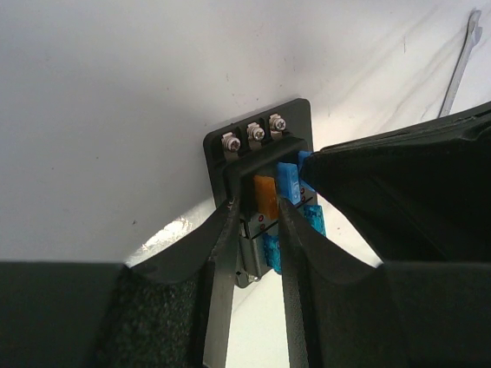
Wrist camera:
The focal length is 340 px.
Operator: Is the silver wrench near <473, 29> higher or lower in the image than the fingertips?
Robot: In the image, the silver wrench near <473, 29> appears higher than the fingertips.
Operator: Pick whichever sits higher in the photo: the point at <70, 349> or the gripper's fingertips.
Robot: The gripper's fingertips are higher in the photo.
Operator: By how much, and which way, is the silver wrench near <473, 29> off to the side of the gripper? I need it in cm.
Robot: I'd say 23.8 centimetres to the right.
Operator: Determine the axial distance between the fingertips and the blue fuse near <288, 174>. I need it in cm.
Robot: About 1.3 centimetres, forward only.
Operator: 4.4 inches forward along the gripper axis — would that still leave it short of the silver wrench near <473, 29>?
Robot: yes
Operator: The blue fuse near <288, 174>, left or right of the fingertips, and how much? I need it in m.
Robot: That's 0.020 metres to the right.
